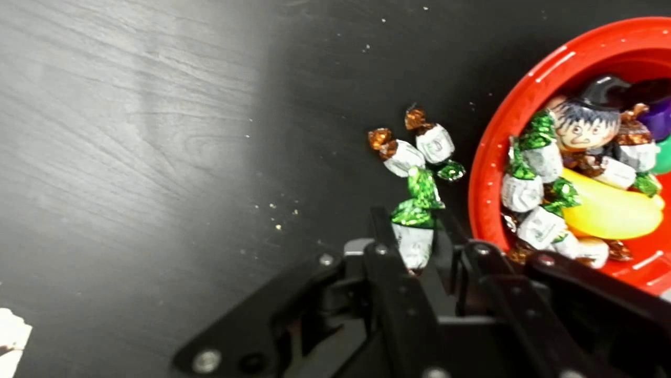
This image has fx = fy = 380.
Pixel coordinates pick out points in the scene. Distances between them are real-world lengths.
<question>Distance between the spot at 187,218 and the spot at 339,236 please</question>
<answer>4.1 inches</answer>
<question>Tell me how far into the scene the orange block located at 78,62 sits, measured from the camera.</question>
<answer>orange block not found</answer>
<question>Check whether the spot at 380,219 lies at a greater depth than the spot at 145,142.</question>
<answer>no</answer>
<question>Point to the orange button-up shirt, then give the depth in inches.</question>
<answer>no orange button-up shirt visible</answer>
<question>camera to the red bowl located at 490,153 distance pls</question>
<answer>8.2 inches</answer>
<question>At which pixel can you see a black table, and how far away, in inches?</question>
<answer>173,132, 9.6 inches</answer>
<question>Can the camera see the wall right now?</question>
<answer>no</answer>
